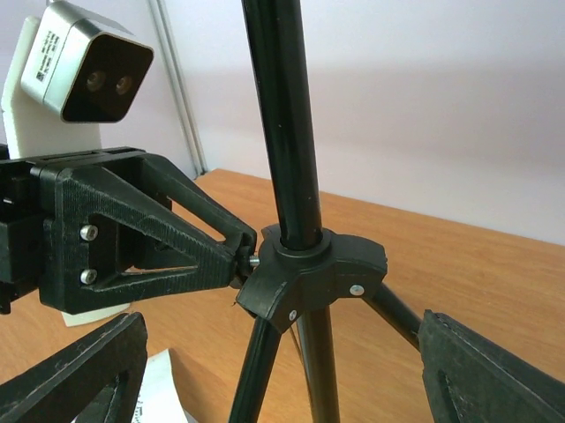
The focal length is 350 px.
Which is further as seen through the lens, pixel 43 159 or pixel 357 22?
pixel 357 22

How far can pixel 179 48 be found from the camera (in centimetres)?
83.3

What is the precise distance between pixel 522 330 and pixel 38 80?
0.504m

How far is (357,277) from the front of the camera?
14.9cm

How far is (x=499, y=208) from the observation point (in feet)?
1.799

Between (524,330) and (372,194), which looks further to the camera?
(372,194)

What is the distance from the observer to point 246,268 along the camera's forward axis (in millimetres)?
161

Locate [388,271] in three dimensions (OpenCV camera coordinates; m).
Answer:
(0.163, 0.094, 0.519)

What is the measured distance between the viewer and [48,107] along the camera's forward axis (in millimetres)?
145

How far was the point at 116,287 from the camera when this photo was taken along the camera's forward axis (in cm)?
15.1

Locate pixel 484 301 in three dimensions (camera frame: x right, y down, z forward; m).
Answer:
(0.265, 0.120, 0.446)

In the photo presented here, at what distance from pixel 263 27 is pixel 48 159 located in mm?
120

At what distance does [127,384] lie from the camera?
0.084m

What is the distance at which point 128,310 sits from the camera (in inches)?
20.65

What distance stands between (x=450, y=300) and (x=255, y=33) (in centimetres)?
45.4

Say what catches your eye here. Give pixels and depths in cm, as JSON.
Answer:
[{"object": "tripod hub", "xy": [309, 278], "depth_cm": 14.3}]

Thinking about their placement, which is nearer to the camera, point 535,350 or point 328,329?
point 328,329

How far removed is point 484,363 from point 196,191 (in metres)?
0.154
